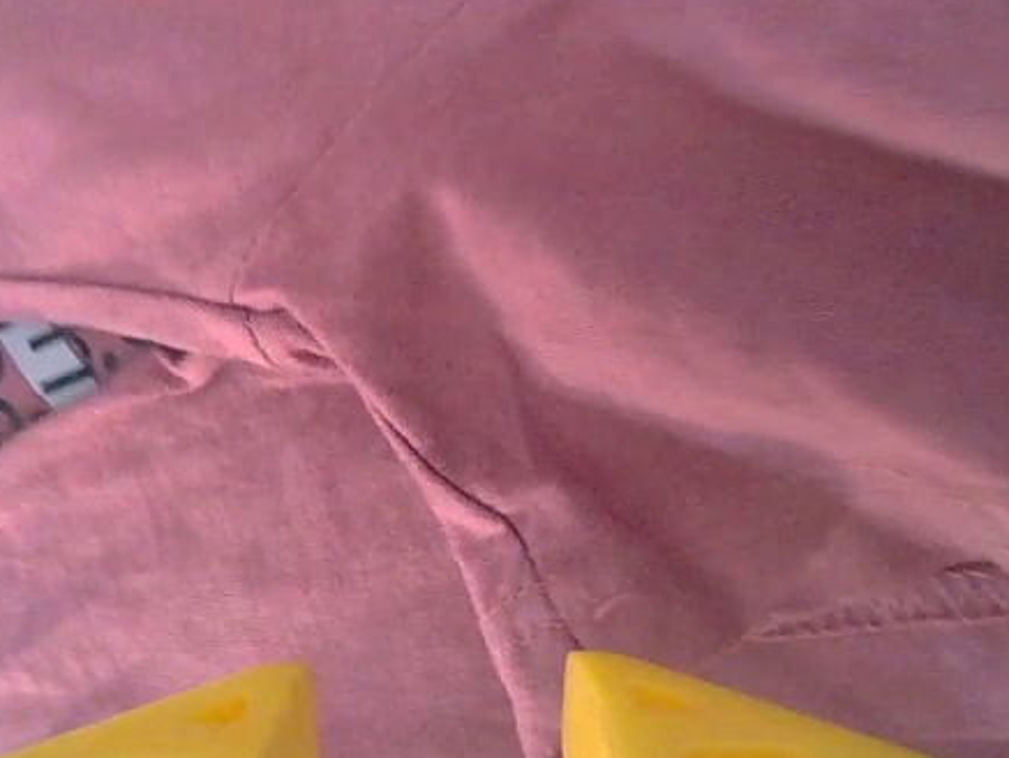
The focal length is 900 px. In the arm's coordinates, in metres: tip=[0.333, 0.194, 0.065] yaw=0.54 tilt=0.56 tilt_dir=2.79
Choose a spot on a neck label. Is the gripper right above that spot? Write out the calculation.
Neck label: at (12, 370)
Going straight down, the gripper lands at: (552, 584)
Error right in the image ≈ -0.102 m
Error up in the image ≈ 0.034 m
Image right, in the arm's axes = (cos(yaw), sin(yaw)) = (cos(0.54), sin(0.54)) = (0.858, 0.514)
Image up, in the arm's axes = (-sin(yaw), cos(yaw)) = (-0.514, 0.858)
Move = error right × image right + error up × image up = -0.102 × (0.858, 0.514) + 0.034 × (-0.514, 0.858) = (-0.105, -0.023) m
New position = tip + move = (0.333, 0.194) + (-0.105, -0.023) = (0.228, 0.171) m
Length of the move = √((-0.105)² + (-0.023)²) = 0.107 m
Lined up (within 0.02 m)? 0.107 ≥ 0.02, so no
